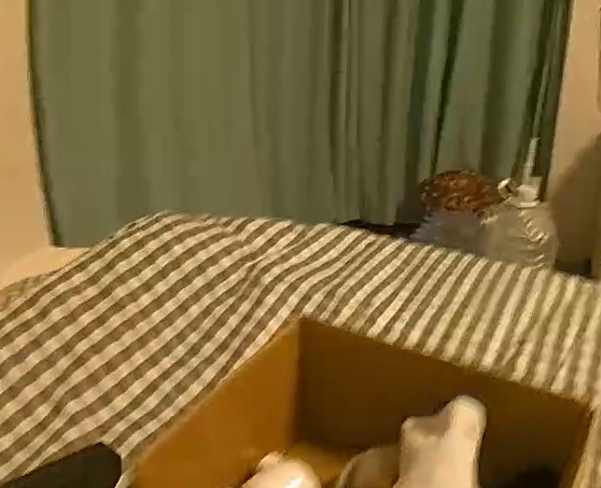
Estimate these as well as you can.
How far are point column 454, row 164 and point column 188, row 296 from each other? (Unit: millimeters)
~2066mm
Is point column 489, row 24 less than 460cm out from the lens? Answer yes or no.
Yes
